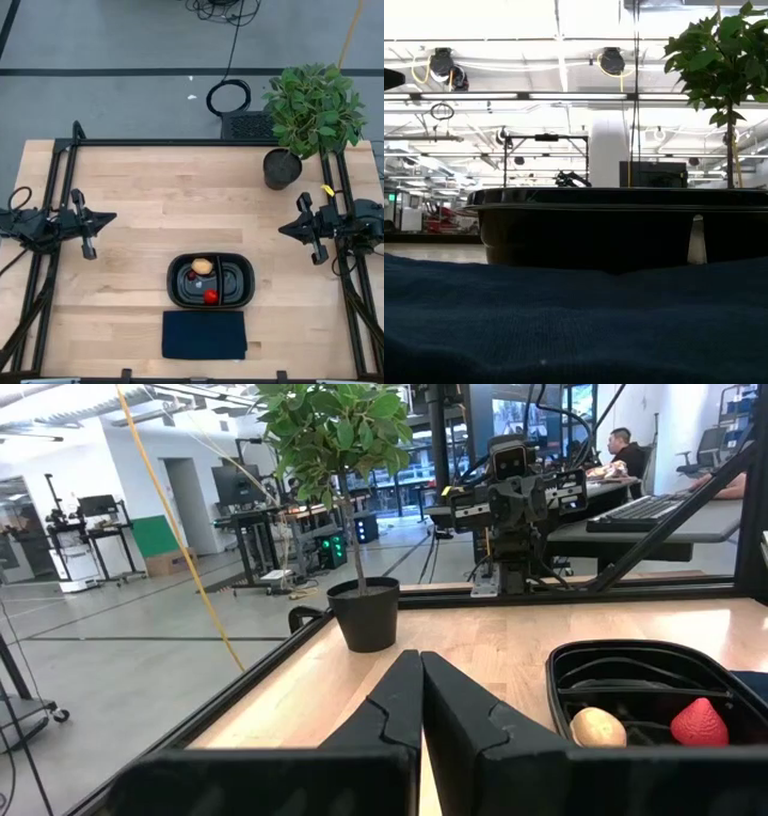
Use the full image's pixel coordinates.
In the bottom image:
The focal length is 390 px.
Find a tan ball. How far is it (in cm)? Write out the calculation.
Pixel: (596, 727)
Opposite edges: (569, 726), (624, 727)
Apparent size = sqrt((624 - 569)^2 + (727 - 726)^2) = 55 px
Actual size: about 4.4 cm
Distance = focal length * actual size / apparent size = 390 * 4.4 / 55 = 31.2 cm
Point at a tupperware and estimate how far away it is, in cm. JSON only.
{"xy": [635, 662], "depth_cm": 41.0}
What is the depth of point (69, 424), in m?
5.638
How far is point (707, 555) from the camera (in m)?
0.818
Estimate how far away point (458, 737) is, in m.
0.069
